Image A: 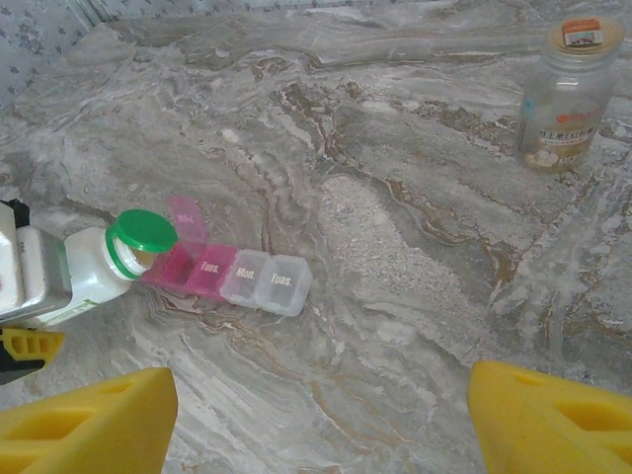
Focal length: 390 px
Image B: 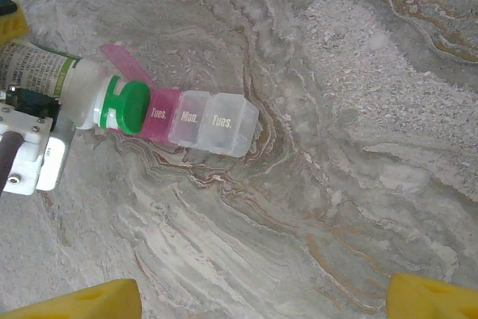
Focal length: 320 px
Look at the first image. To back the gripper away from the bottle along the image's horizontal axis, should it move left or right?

left

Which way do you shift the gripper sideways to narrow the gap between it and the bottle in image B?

left

